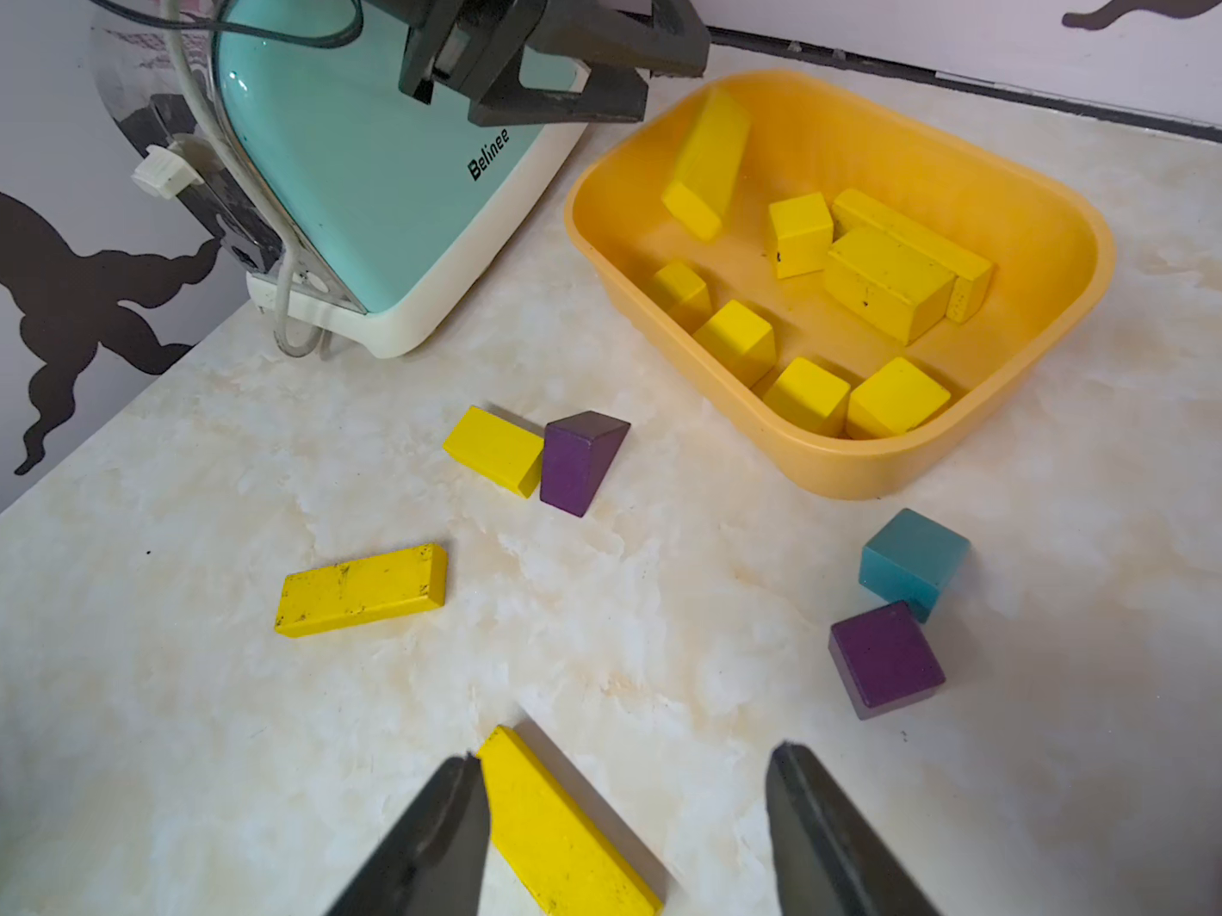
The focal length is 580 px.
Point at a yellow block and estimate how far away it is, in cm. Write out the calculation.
Position in the image: (567, 851)
Edges: (522, 883), (595, 825)
Span in the image = sqrt((595 - 522)^2 + (883 - 825)^2) = 93 px
True span ≈ 3.4 cm
Depth = focal length * true span / span in the image = 580 * 3.4 / 93 = 21.2 cm
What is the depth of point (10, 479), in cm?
48.1
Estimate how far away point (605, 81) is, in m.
0.265
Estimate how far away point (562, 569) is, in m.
0.294
